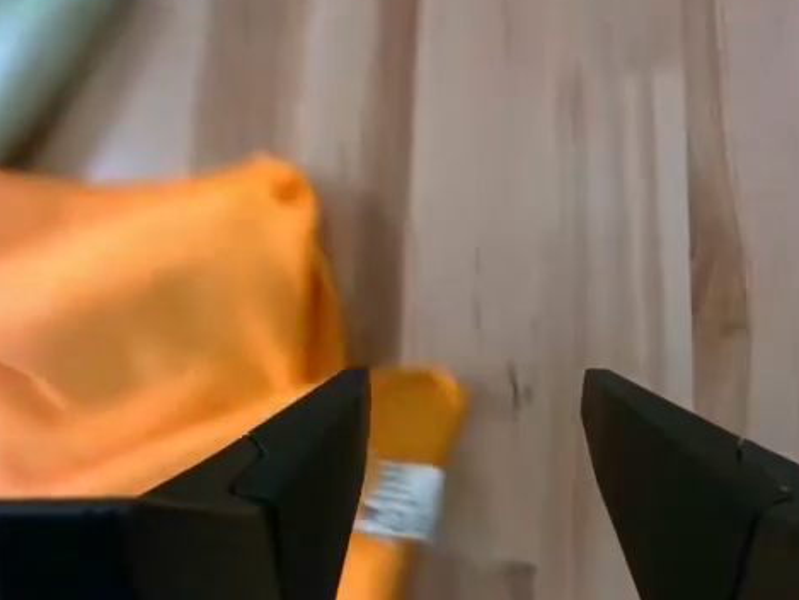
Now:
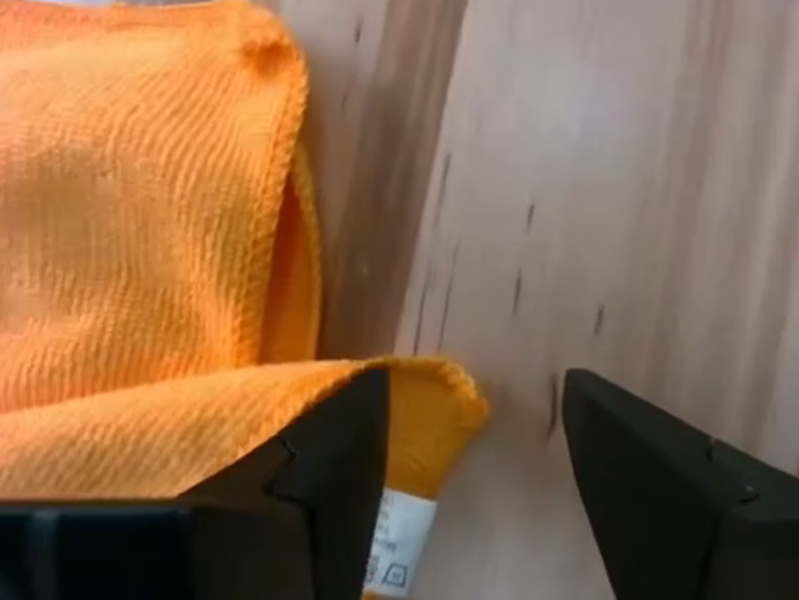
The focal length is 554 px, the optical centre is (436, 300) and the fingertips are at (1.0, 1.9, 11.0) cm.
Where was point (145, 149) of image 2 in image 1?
[219, 261]
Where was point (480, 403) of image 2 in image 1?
[461, 392]
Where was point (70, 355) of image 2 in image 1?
[182, 399]
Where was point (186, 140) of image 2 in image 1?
[243, 252]
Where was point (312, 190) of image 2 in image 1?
[328, 271]
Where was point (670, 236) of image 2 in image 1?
[572, 257]
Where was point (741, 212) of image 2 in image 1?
[616, 232]
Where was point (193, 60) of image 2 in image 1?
[241, 201]
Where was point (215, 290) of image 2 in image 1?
[272, 343]
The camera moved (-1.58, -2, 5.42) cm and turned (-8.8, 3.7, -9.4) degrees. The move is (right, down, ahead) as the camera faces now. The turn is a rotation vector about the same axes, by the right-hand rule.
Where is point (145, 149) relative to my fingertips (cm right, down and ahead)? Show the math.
In image 1: (219, 261)
Lens distortion: small
Without the rotation = (219, 261) rotated by (8.8, -3.7, 9.4) degrees = (187, 131)
Shift in x = 187 − 145 = 42 px
Pixels from centre = 187 − 436 = -249 px
Depth = (focal length × move right − pixels from centre × move ahead) ÷ shift = (554 × (-1.58) − (-249) × 5.42) ÷ 42 = (-875.32 − (-1349.58)) ÷ 42 = 474.26 ÷ 42 = 11.3 cm
Right of the camera = (x − centre x) × depth ÷ focal length = (145 − 436) × 11.3 ÷ 554 = -5.9 cm
Down from the camera = (y − centre y) × depth ÷ focal length = (149 − 300) × 11.3 ÷ 554 = -3.1 cm
Offset = (right, down, depth) − fingertips = (-5.9, -3.1, 11.3) − (1.0, 1.9, 11.0) = (-6.9, -5.0, 0.3) cm
Between the fingers? no
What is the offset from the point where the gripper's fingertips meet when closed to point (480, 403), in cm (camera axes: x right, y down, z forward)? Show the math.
In image 1: (461, 392)
Lens distortion: small
Without the rotation = (461, 392) rotated by (8.8, -3.7, 9.4) degrees = (417, 306)
Shift in y = 306 − 403 = -97 px
Pixels from centre = 306 − 300 = 6 px
Depth = (focal length × move down − pixels from centre × move ahead) ÷ shift = (554 × (-2) − 6 × 5.42) ÷ (-97) = (-1108 − 32.52) ÷ (-97) = -1140.52 ÷ (-97) = 11.8 cm
Right of the camera = (x − centre x) × depth ÷ focal length = (480 − 436) × 11.8 ÷ 554 = 0.9 cm
Down from the camera = (y − centre y) × depth ÷ focal length = (403 − 300) × 11.8 ÷ 554 = 2.2 cm
Offset = (right, down, depth) − fingertips = (0.9, 2.2, 11.8) − (1.0, 1.9, 11.0) = (-0.1, 0.3, 0.8) cm
Between the fingers? maybe
